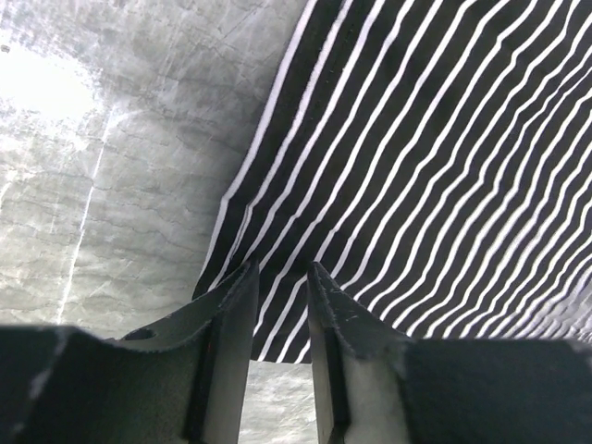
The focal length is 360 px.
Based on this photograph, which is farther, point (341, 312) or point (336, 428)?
point (341, 312)

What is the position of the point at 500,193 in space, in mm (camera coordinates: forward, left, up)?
(172, -99, 15)

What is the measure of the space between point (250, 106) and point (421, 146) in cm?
7.1

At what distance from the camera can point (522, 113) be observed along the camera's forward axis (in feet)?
0.493

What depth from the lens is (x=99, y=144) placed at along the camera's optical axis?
109mm

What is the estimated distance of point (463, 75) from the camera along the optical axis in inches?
5.25

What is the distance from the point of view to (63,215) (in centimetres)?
11.7

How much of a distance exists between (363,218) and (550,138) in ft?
0.310

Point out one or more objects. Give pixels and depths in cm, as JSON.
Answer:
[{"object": "hem", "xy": [278, 324], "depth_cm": 17.5}]

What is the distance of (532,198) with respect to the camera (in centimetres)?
18.0

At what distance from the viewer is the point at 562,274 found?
22.5 cm

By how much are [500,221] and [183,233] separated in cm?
15.4

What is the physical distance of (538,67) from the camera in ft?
0.461

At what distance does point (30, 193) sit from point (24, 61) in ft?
0.128

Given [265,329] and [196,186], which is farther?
[265,329]

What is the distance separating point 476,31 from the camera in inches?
4.94

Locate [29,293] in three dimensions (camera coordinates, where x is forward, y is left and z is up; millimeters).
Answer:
(128, 95, -25)

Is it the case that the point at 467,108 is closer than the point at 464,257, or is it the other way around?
the point at 467,108
